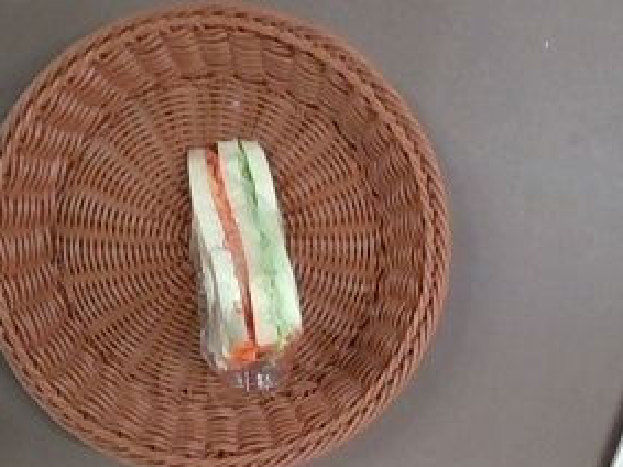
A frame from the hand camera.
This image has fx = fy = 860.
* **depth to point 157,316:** 57.1 cm.
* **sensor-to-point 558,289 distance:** 58.6 cm.
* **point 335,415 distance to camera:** 53.6 cm.
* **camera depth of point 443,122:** 58.1 cm.
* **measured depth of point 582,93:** 58.2 cm.
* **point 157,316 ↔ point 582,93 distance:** 32.1 cm.
